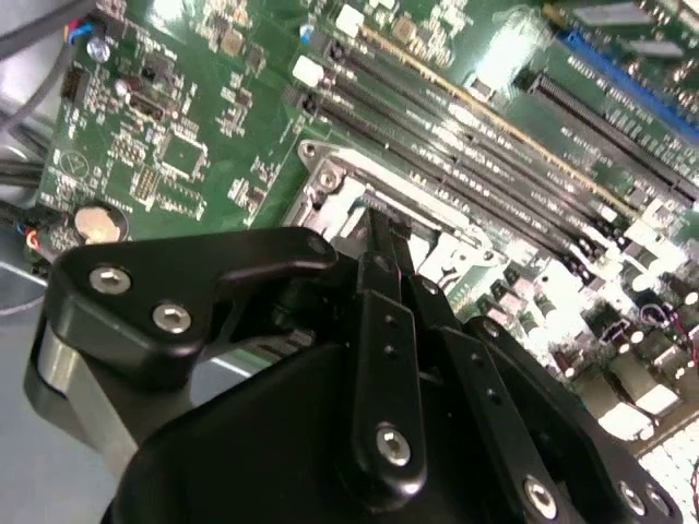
1. If you stretched a string from the spot at (445, 504) straight to the spot at (652, 211), how long would it be?
approx. 17.9 cm
2. Please compare the spot at (580, 182) and the spot at (546, 298) and say which is nearer to the camera.
the spot at (580, 182)
3. What's the camera's distance to the spot at (169, 229)?
approx. 20.0 cm
4. How much extra distance from the camera does the spot at (28, 299) have compared with the spot at (445, 504)?
approx. 13.1 cm
5. Looking at this photo, what's the depth of the spot at (652, 211)?
approx. 18.7 cm
6. Give the 3D distance separating the spot at (580, 182) and the spot at (28, 299).
approx. 25.0 cm
7. how far apart the spot at (169, 229) and the spot at (546, 298)
approx. 18.4 cm
8. I'd like the distance from the camera to the spot at (201, 127).
approx. 17.7 cm
